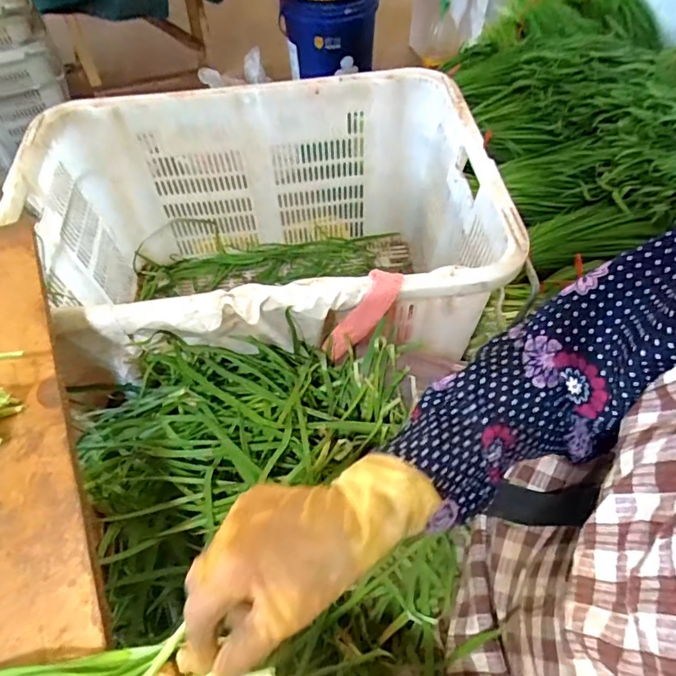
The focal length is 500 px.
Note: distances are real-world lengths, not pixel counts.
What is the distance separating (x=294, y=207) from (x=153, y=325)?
53.2 centimetres

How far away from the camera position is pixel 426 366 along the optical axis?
58.0 cm

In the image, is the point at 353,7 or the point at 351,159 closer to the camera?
the point at 351,159

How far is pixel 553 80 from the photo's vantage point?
1.026m

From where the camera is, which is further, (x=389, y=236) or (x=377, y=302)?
(x=389, y=236)

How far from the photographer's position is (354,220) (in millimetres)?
1063

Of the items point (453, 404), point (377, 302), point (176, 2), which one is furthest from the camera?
point (176, 2)

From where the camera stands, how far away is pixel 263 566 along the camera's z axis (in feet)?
0.831

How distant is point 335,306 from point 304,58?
128.5 centimetres

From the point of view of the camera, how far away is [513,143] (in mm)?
1011

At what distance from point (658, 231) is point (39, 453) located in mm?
908

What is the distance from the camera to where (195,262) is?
1.061 meters

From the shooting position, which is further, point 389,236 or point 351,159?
point 389,236

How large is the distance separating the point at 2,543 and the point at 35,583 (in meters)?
0.042

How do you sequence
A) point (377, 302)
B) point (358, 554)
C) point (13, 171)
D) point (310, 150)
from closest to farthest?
point (358, 554), point (377, 302), point (13, 171), point (310, 150)

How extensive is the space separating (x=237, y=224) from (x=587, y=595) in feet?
3.014

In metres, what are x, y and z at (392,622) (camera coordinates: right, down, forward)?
(0.049, 0.258, 0.458)

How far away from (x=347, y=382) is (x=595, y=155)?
2.148 ft

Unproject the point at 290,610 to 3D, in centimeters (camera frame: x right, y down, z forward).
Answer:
(-2.4, 13.9, 25.8)

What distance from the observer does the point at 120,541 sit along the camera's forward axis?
48.1 cm

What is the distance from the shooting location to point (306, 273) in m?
1.060

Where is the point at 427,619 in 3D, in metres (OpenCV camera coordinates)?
(0.078, 0.247, 0.445)

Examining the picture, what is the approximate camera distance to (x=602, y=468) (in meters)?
0.434
